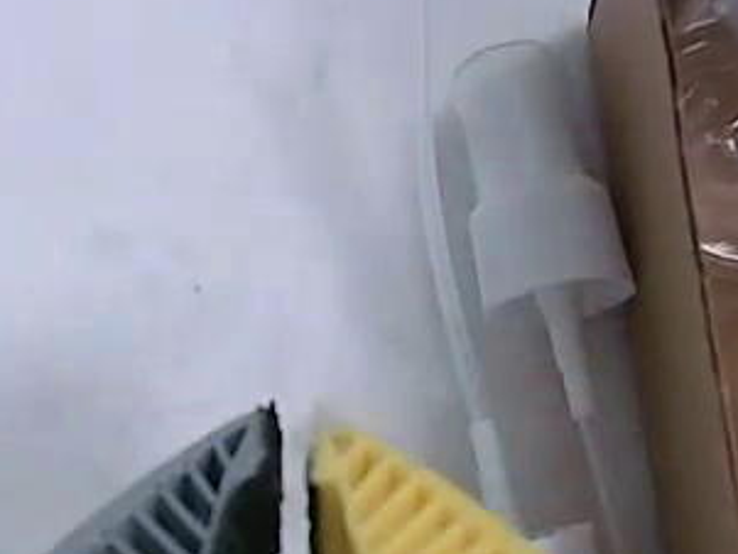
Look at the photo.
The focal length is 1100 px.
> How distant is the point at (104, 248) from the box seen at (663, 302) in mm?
About 90 mm apart.
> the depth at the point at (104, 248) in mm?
Close to 183 mm.
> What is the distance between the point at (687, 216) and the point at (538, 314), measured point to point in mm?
The distance is about 43 mm.
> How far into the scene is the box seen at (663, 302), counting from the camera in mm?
150 mm.
